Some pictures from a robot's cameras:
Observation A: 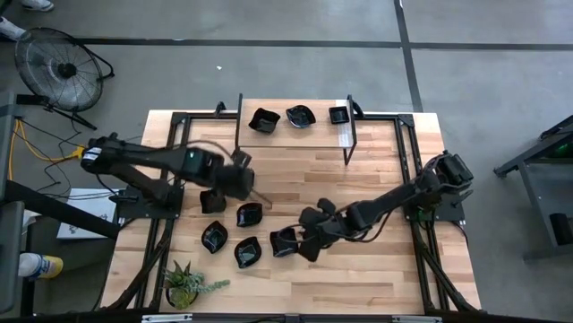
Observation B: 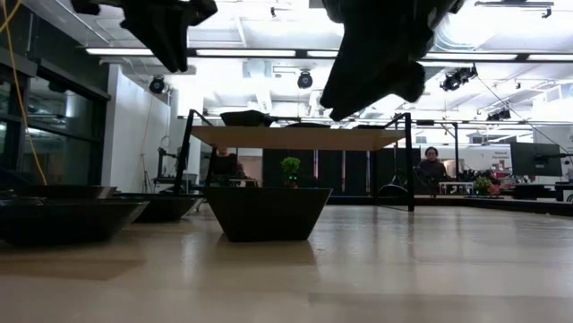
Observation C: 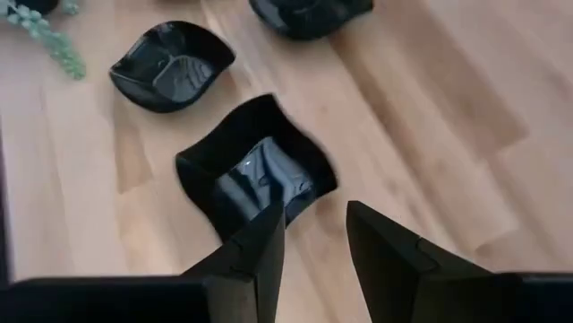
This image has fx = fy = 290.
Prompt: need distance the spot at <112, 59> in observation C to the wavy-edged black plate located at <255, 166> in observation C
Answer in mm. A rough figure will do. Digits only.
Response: 189

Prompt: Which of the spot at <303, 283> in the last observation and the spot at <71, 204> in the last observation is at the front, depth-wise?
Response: spot at <303, 283> in the last observation

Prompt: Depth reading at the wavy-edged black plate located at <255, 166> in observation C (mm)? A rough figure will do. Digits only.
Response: 223

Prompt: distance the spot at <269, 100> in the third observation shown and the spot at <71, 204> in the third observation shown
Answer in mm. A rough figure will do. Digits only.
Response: 191

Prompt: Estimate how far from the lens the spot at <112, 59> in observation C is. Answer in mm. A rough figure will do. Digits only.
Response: 280

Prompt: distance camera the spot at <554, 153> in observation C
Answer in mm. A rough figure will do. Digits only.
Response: 194

